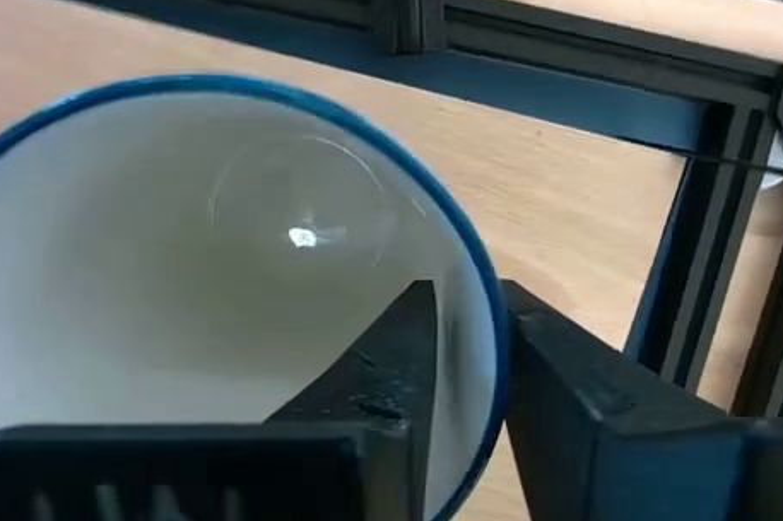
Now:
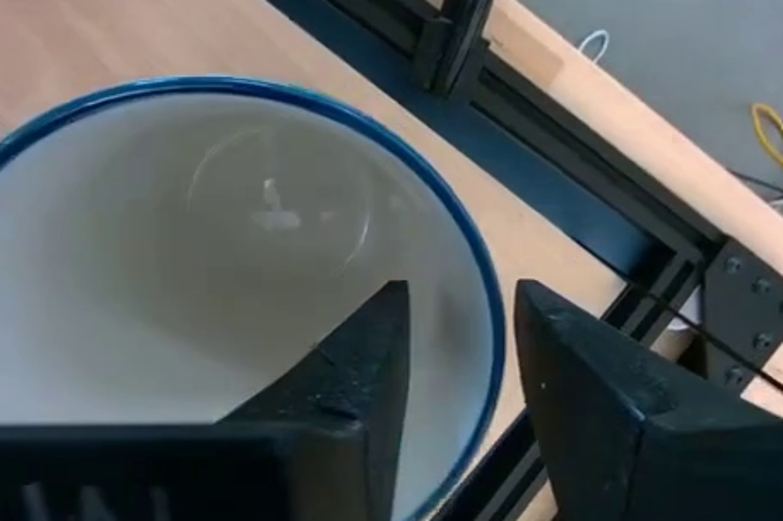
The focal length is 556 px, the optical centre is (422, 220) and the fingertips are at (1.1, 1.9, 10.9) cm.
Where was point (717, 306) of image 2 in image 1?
out of view
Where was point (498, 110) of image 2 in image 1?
[480, 41]
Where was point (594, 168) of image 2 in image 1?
[611, 56]
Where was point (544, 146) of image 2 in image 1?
[545, 57]
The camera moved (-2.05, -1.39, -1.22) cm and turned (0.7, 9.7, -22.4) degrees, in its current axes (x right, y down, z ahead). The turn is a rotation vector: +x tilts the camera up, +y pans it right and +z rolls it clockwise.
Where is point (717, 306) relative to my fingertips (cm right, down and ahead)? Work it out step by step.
Same point in image 1: out of view, so can't triangulate
Depth ~ 25.3 cm
Right of the camera = (x - centre x) * depth / focal length = (717 - 422) * 25.3 / 556 = 13.4 cm
Down from the camera = (y - centre y) * depth / focal length = (306 - 220) * 25.3 / 556 = 3.9 cm
Offset = (right, down, depth) - fingertips = (13.4, 3.9, 25.3) - (1.1, 1.9, 10.9) = (12.3, 2.0, 14.4) cm
Between the fingers? no
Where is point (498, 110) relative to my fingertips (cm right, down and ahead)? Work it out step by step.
Same point in image 1: (480, 41)
Lens distortion: small
Without the rotation = (480, 41) rotated by (-0.7, -9.7, 22.4) degrees = (449, 68)
Disparity in x = 449 - 498 = -49 px
Pixels from centre = 449 - 422 = 27 px
Depth = (focal length * move right - pixels from centre * move ahead) / disparity = (556 * (-2.05) - 27 * (-1.22)) / (-49) = (-1139.8 - (-32.94)) / (-49) = -1106.86 / (-49) = 22.6 cm
Right of the camera = (x - centre x) * depth / focal length = (498 - 422) * 22.6 / 556 = 3.1 cm
Down from the camera = (y - centre y) * depth / focal length = (110 - 220) * 22.6 / 556 = -4.5 cm
Offset = (right, down, depth) - fingertips = (3.1, -4.5, 22.6) - (1.1, 1.9, 10.9) = (2.0, -6.4, 11.7) cm
Between the fingers? no
